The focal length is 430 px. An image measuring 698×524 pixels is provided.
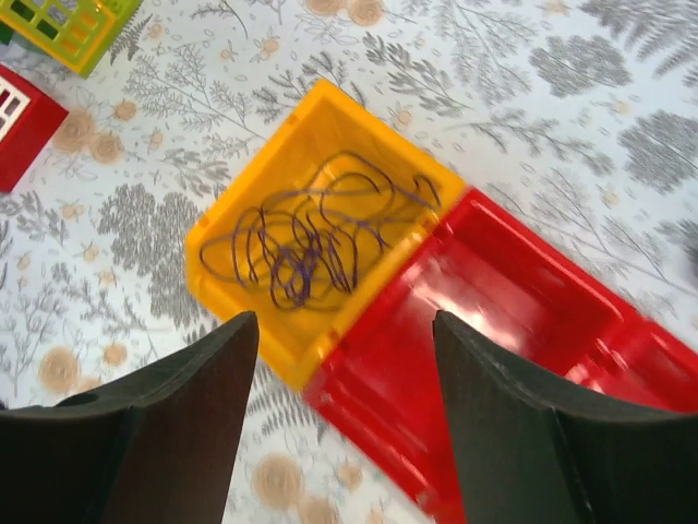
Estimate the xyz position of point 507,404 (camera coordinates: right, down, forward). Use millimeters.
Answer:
(30, 26, 81)

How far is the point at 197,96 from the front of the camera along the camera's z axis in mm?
383

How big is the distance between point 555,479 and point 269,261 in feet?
0.98

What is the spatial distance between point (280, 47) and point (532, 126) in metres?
0.23

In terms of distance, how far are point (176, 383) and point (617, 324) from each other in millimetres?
238

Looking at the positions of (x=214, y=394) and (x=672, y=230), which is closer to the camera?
(x=214, y=394)

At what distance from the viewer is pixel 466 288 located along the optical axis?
32.5 cm

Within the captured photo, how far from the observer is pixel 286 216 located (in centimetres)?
33.8

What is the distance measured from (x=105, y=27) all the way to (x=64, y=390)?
329mm

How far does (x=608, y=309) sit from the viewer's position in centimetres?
23.9

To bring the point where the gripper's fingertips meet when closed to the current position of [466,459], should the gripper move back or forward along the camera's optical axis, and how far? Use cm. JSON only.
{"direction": "back", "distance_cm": 3.9}

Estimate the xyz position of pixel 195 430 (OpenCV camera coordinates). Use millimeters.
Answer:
(-33, 35, 91)

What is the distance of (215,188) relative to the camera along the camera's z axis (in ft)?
1.21

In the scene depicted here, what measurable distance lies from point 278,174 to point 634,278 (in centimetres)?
26.8

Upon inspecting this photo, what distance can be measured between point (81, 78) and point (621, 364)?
0.50 metres

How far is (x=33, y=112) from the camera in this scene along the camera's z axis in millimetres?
376

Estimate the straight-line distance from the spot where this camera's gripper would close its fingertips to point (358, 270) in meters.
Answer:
0.18

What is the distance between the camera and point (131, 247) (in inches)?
14.75

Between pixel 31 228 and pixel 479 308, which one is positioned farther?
pixel 31 228

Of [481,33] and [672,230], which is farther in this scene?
[481,33]

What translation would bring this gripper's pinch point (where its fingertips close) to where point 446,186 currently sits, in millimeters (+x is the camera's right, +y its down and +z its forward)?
(60, -68, 111)

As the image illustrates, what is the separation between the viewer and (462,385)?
0.11 m

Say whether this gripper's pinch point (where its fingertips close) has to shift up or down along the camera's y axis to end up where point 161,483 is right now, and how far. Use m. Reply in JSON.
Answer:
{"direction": "down", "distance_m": 0.019}

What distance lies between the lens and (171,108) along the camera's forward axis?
15.18 inches

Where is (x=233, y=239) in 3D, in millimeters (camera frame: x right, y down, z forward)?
(-82, -19, 306)

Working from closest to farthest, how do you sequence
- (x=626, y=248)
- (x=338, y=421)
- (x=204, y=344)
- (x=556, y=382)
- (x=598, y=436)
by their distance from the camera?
1. (x=598, y=436)
2. (x=556, y=382)
3. (x=204, y=344)
4. (x=338, y=421)
5. (x=626, y=248)

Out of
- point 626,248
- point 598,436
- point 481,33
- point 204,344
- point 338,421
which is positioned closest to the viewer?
point 598,436
